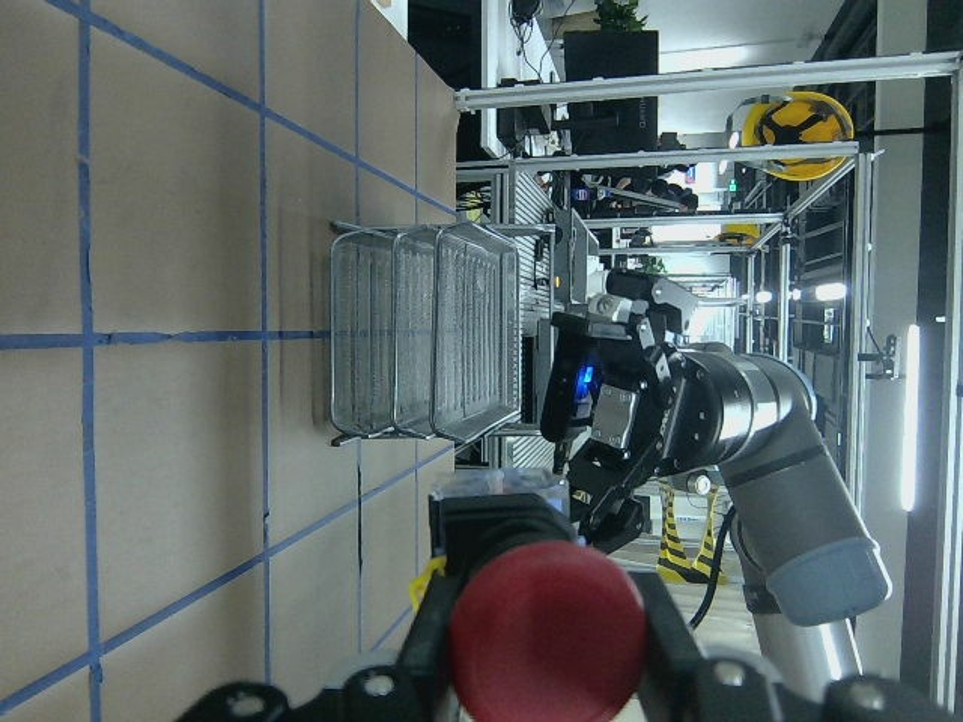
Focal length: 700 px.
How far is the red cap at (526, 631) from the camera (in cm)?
12.5
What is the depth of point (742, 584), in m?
0.564
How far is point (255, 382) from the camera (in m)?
0.721
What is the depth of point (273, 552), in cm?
75.6
